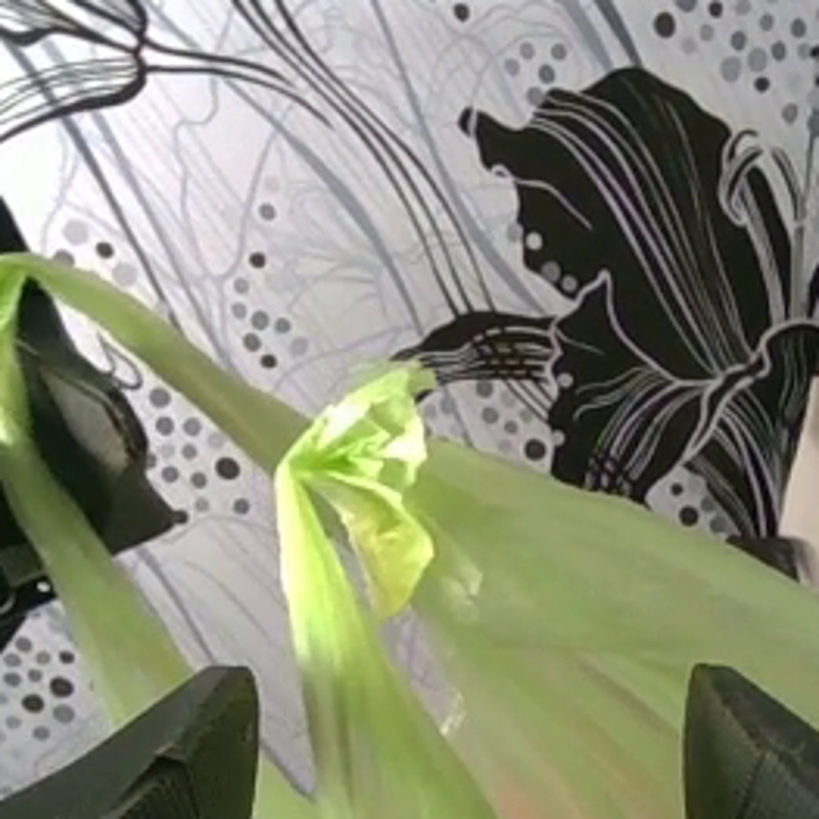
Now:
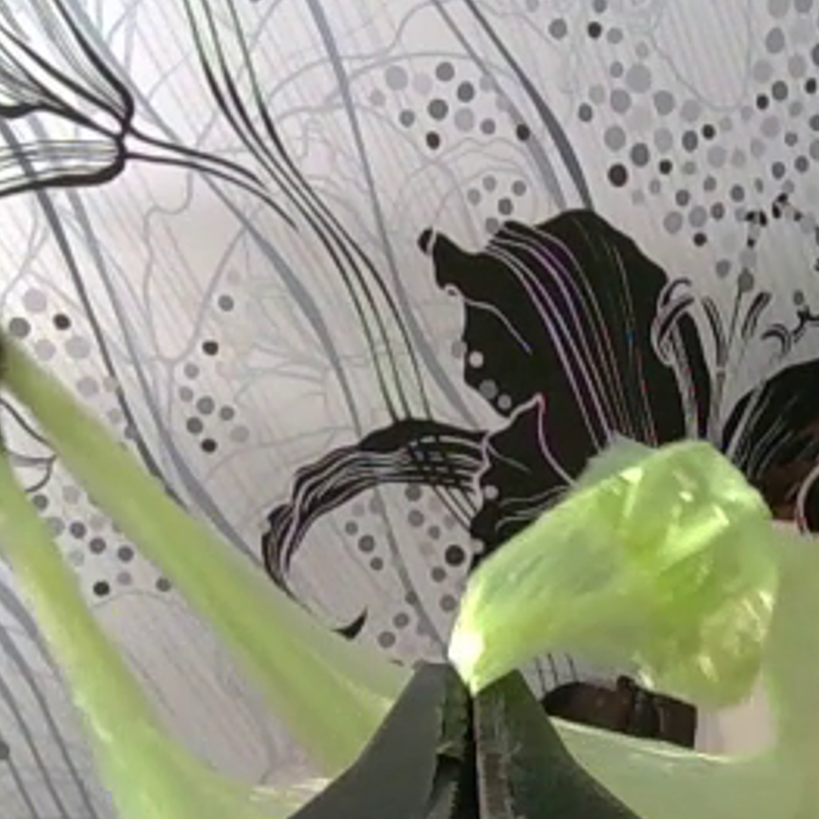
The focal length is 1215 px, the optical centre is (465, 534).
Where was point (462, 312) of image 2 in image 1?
[513, 193]
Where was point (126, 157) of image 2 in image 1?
[146, 71]
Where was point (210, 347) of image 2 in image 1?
[257, 259]
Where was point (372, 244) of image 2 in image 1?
[410, 131]
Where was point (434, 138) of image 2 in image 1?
[462, 9]
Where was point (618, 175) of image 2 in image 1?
[664, 25]
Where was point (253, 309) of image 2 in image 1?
[296, 215]
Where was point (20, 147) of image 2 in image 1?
[39, 75]
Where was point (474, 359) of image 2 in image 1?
[533, 241]
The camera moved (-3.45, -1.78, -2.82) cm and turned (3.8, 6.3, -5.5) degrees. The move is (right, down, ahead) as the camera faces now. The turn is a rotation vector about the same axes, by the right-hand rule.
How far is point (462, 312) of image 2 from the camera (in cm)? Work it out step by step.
Same point in image 1: (513, 193)
Lens distortion: small
With the camera's turn undone = (513, 193) rotated by (-3.8, -6.3, 5.5) degrees = (408, 278)
Disparity in x = 408 − 462 = -54 px
Pixels from centre = 408 − 465 = -57 px
Depth = (focal length × move right − pixels from centre × move ahead) ÷ disparity = (1215 × (-3.45) − (-57) × (-2.82)) ÷ (-54) = (-4191.75 − 160.74) ÷ (-54) = -4352.49 ÷ (-54) = 80.6 cm
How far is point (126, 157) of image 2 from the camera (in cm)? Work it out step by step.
Same point in image 1: (146, 71)
Lens distortion: small
With the camera's turn undone = (146, 71) rotated by (-3.8, -6.3, 5.5) degrees = (51, 113)
Disparity in x = 51 − 126 = -75 px
Pixels from centre = 51 − 465 = -414 px
Depth = (focal length × move right − pixels from centre × move ahead) ÷ disparity = (1215 × (-3.45) − (-414) × (-2.82)) ÷ (-75) = (-4191.75 − 1167.48) ÷ (-75) = -5359.23 ÷ (-75) = 71.5 cm
